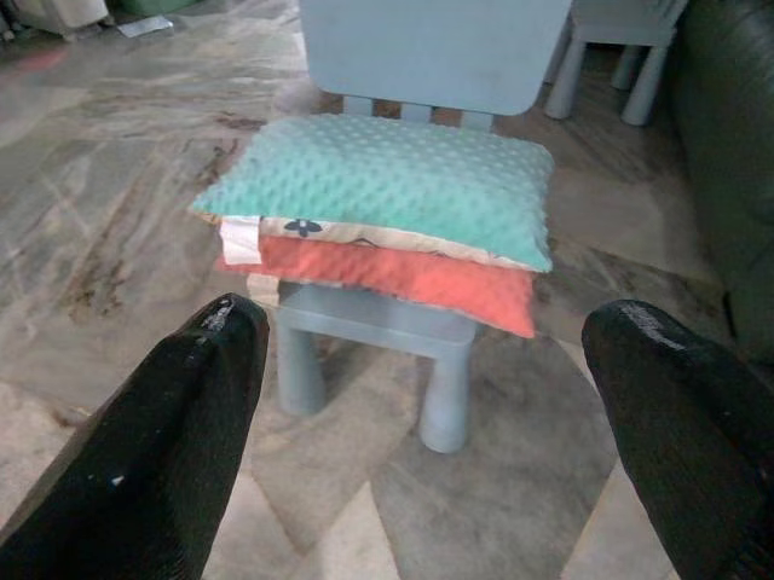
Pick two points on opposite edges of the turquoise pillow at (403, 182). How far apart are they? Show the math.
Physical size ≈ 39.0 cm
Edges: (244, 154), (543, 207)
Size in pixels = √((543 - 244)² + (207 - 154)²) = 304 px
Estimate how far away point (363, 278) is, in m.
0.644
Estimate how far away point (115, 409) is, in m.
0.064
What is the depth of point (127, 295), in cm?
108.3
